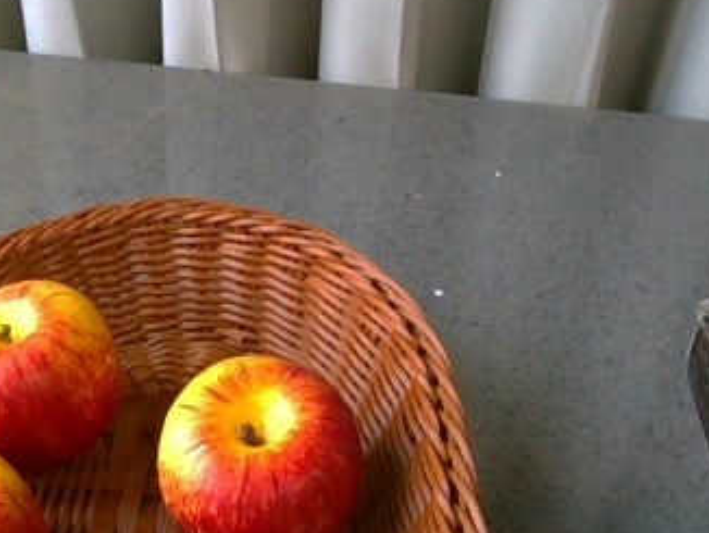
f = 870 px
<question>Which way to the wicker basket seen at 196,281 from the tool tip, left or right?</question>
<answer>Left</answer>
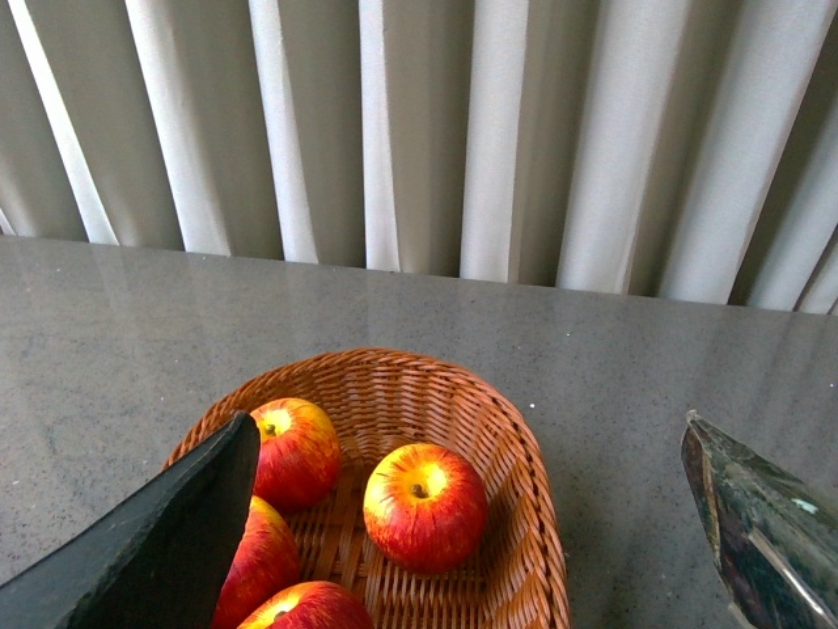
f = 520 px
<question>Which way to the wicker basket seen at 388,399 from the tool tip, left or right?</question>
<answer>Left</answer>
